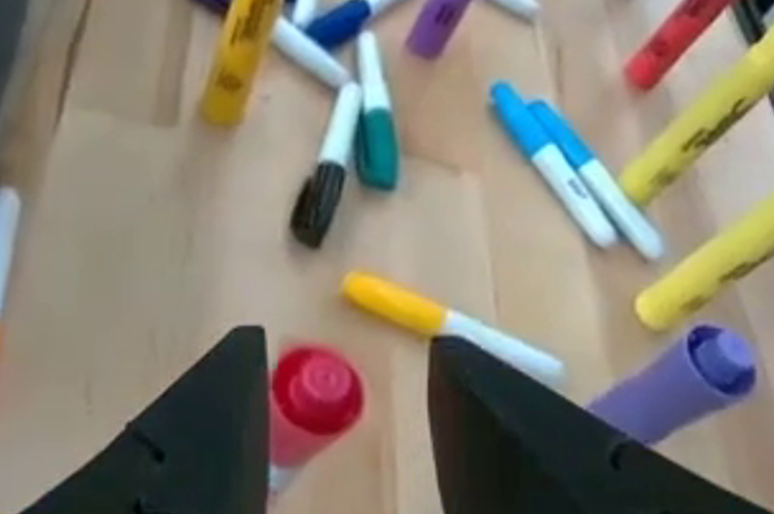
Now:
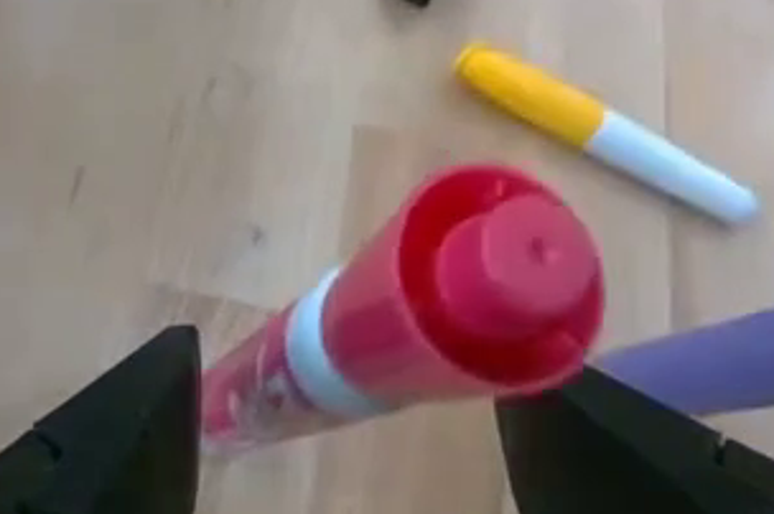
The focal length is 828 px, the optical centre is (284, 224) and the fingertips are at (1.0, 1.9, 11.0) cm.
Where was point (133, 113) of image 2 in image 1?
[123, 339]
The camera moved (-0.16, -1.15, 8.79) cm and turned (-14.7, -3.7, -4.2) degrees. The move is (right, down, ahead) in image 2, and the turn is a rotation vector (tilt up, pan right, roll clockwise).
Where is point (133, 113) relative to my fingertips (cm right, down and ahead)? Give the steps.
Same point in image 1: (123, 339)
Lens distortion: small
Without the rotation = (123, 339) rotated by (14.7, 3.7, 4.2) degrees = (178, 115)
Shift in x = 178 − 133 = 45 px
Pixels from centre = 178 − 284 = -106 px
Depth = (focal length × move right − pixels from centre × move ahead) / shift = (828 × (-0.16) − (-106) × 8.79) / 45 = (-132.48 − (-931.74)) / 45 = 799.26 / 45 = 17.8 cm
Right of the camera = (x − centre x) × depth / focal length = (133 − 284) × 17.8 / 828 = -3.2 cm
Down from the camera = (y − centre y) × depth / focal length = (113 − 224) × 17.8 / 828 = -2.4 cm
Offset = (right, down, depth) − fingertips = (-3.2, -2.4, 17.8) − (1.0, 1.9, 11.0) = (-4.2, -4.3, 6.8) cm
Would the fingertips close on that exact spot? no
